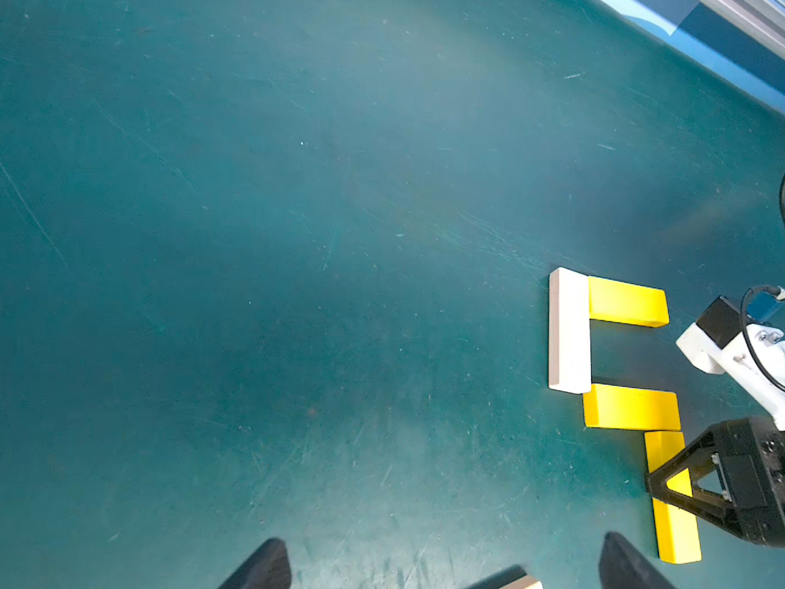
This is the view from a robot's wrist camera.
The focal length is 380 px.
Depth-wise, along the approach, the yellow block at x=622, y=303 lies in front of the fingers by 0.211 m.
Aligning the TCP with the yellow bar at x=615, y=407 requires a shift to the right.
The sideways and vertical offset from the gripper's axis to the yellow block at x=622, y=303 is 0.141 m right and 0.047 m down.
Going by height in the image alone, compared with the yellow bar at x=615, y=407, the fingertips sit lower.
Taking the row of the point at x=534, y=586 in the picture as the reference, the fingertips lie above it.
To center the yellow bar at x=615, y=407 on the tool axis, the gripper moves 0.125 m right and 0.101 m down.
